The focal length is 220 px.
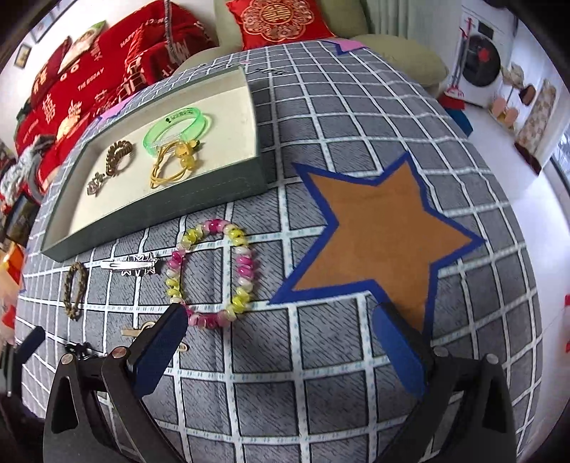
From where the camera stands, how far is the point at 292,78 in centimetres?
23.7

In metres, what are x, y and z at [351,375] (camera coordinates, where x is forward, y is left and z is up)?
(0.099, -0.040, -0.072)

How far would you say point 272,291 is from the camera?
0.415 ft

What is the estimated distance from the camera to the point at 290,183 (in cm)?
15.6

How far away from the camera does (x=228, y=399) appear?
102mm

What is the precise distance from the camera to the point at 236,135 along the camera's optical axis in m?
0.192

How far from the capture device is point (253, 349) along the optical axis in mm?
113

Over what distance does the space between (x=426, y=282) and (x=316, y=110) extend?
18.9cm

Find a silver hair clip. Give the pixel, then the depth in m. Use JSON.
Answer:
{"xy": [132, 265], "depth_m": 0.145}

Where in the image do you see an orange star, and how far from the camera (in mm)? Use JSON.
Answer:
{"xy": [385, 235], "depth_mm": 130}

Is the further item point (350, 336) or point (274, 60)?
point (274, 60)

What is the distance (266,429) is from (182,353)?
70mm

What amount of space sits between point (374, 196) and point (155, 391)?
0.681 feet

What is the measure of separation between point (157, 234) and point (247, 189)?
0.271 feet

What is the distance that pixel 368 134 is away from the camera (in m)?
0.171

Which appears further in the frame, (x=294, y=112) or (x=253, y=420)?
(x=294, y=112)

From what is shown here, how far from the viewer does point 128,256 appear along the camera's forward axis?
0.503 feet

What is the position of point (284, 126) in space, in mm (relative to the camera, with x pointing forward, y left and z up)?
(188, -5, 112)
